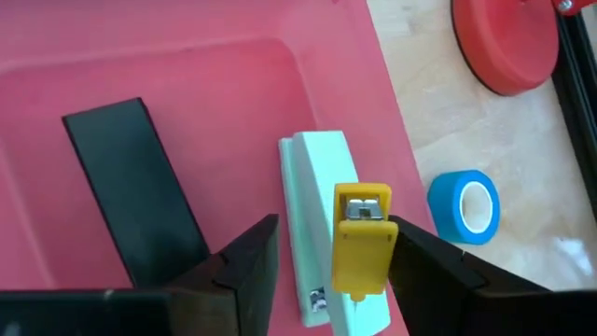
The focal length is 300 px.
From the jaws, how far left or right is the pink tray near x=140, y=56? Answer: Laterally, the pink tray near x=140, y=56 lies away from the gripper tips by 10.1 cm left.
Need depth of the pink tray near x=140, y=56 from the camera. Answer: The range from the camera to the pink tray near x=140, y=56 is 16.9 cm.
How much must you move, and which ways, to put your fingers on the black stapler near x=135, y=187? Answer: The three-part move needed to put the fingertips on the black stapler near x=135, y=187 is 7.7 cm left, 0.8 cm up and 1.5 cm forward.
The pale mint stapler near x=308, y=205: how far in front of the fingers, along the direction the hand points? Answer: Depth-wise, along the approach, the pale mint stapler near x=308, y=205 lies in front of the fingers by 6.0 cm.
Please find the distance between the small yellow stapler near x=360, y=232 and the gripper's fingertips. Answer: Distance from the claw tips to the small yellow stapler near x=360, y=232 is estimated at 2.2 cm.
Need the vertical delta between the gripper's pointing axis and the pink tray near x=140, y=56 in tool coordinates. Answer: On the wrist cam picture, the pink tray near x=140, y=56 is away from where the fingers aim, vertically, by 5.8 cm up.
